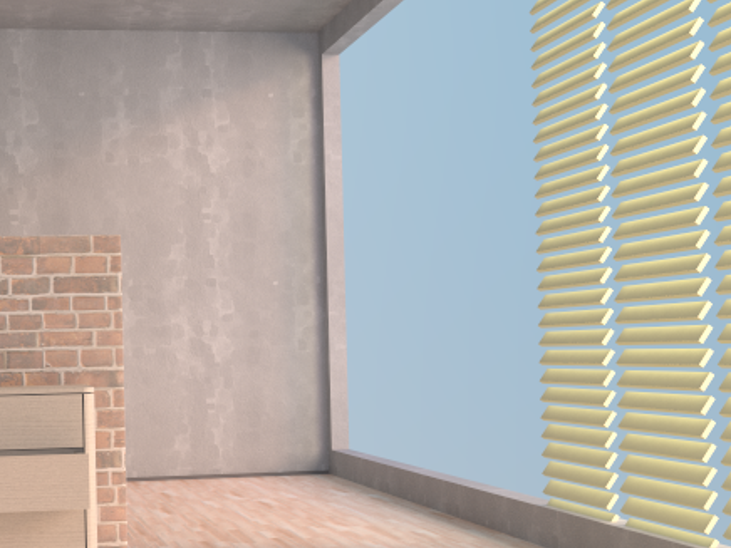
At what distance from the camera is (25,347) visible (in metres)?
4.33

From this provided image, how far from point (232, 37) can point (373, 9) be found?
1283 mm

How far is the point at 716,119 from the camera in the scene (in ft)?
13.2

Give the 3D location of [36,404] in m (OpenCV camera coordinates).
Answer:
(-0.88, 0.35, 3.89)

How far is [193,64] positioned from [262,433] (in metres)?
2.08

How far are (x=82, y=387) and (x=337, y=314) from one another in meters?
4.37

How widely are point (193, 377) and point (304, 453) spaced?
0.75m

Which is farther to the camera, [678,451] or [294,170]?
[294,170]

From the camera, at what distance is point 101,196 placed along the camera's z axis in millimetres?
8033

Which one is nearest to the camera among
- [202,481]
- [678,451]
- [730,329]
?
[730,329]

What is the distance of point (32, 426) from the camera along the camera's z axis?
3880 mm

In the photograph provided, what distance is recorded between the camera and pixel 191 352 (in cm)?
812

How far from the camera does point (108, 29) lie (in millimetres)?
8075

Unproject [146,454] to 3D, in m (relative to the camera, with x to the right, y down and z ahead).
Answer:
(-1.19, 0.99, 8.02)

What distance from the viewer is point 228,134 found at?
8.23 metres

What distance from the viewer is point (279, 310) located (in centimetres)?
826

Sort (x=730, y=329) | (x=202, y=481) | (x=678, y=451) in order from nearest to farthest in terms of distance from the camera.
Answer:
1. (x=730, y=329)
2. (x=678, y=451)
3. (x=202, y=481)

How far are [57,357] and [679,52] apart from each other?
1.98m

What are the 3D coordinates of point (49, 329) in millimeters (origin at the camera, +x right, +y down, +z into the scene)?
(-939, 164, 4354)

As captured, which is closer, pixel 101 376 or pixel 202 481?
pixel 101 376

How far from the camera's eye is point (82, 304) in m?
4.38

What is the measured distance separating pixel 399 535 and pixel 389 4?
2785 millimetres

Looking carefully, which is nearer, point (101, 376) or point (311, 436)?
point (101, 376)
